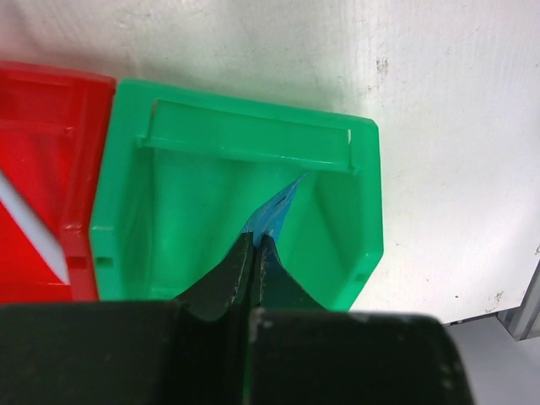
Question: From the camera, how far is the green bin at x=245, y=136?
1: 0.137 metres 2: 0.205 metres
Answer: 1: 0.137 metres

Question: please estimate depth for the point at x=240, y=181
1: 0.341 metres 2: 0.196 metres
Answer: 2: 0.196 metres

Question: Give the 3D distance separating the point at x=240, y=181 and the green bin at x=245, y=136.
1: 0.061 metres 2: 0.089 metres 3: 0.029 metres 4: 0.042 metres
Answer: 1: 0.061 metres

Question: Which is closer to where the photo was taken from, the point at x=468, y=139 or the point at x=488, y=261?
1: the point at x=468, y=139 2: the point at x=488, y=261
Answer: 1: the point at x=468, y=139

Question: What's the as-the-crow-flies distance from the point at x=468, y=139 to the point at x=281, y=121?
1: 0.274 metres 2: 0.136 metres
Answer: 2: 0.136 metres

Question: Is the point at x=342, y=65 more in the foreground than the point at x=281, y=121?
1: Yes 2: No
Answer: 2: No

Question: Let me know the depth of the point at x=183, y=116.
1: 0.133 metres 2: 0.242 metres
Answer: 1: 0.133 metres

